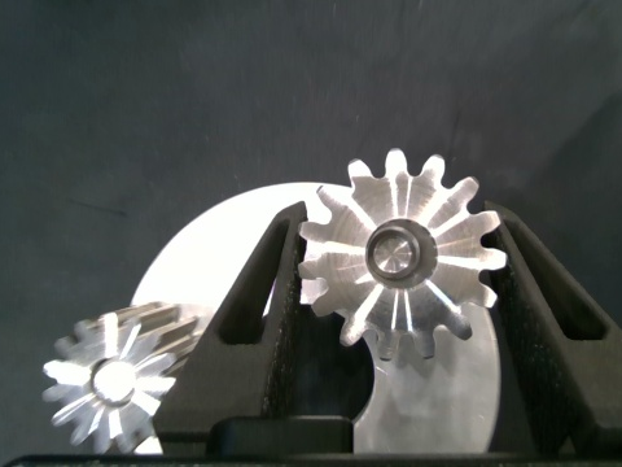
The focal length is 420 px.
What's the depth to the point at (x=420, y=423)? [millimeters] Looks like 134 mm.
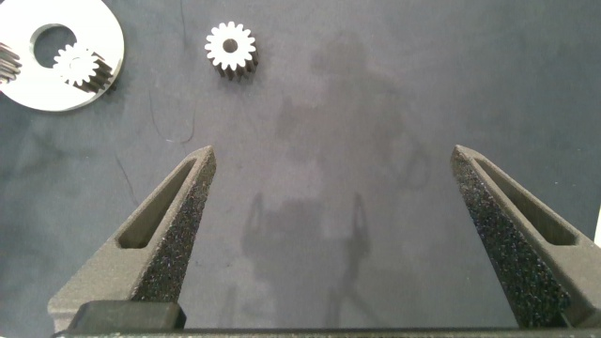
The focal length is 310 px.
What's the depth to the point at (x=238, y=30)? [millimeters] Looks like 303 mm.
